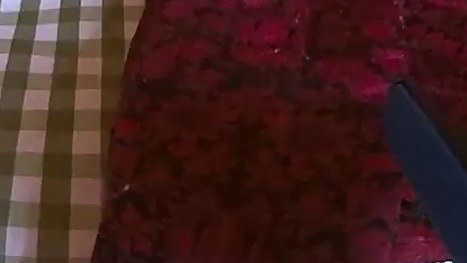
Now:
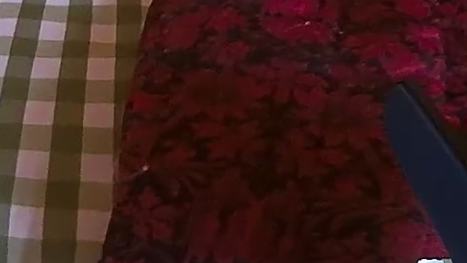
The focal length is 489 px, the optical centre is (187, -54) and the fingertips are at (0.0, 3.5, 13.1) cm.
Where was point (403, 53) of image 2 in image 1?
[367, 75]
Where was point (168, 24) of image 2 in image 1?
[147, 56]
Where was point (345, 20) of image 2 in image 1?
[312, 47]
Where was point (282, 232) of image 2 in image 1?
[253, 243]
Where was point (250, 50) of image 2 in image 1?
[222, 77]
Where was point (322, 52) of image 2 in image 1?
[290, 77]
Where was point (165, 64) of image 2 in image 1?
[144, 92]
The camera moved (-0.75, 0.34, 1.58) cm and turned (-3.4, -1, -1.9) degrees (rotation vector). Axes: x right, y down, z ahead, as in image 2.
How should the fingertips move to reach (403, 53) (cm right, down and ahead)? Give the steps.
Same point in image 1: (367, 75)
Lens distortion: too large to triangulate
Depth by eye ≈ 17.8 cm
Right of the camera ≈ 8.6 cm
Down from the camera ≈ 4.3 cm
Offset = (right, down, depth) - fingertips = (8.6, 4.3, 17.8) - (0.0, 3.5, 13.1) = (8.6, 0.8, 4.7) cm
Would closing now pinch that exact spot? no
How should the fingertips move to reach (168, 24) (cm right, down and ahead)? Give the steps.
Same point in image 1: (147, 56)
Lens distortion: small
Without the rotation = (147, 56) rotated by (3.4, 1, 1.9) degrees = (153, 25)
Shift in x = 153 - 168 = -15 px
Pixels from centre = 153 - 187 = -34 px
Depth = (focal length × move right - pixels from centre × move ahead) / shift = (489 × (-0.75) - (-34) × 1.58) / (-15) = (-366.75 - (-53.72)) / (-15) = -313.03 / (-15) = 20.9 cm
Right of the camera = (x - centre x) × depth / focal length = (168 - 187) × 20.9 / 489 = -0.8 cm
Down from the camera = (y - centre y) × depth / focal length = (24 - (-54)) × 20.9 / 489 = 3.3 cm
Offset = (right, down, depth) - fingertips = (-0.8, 3.3, 20.9) - (0.0, 3.5, 13.1) = (-0.8, -0.2, 7.8) cm
Would closing now pinch that exact spot? no
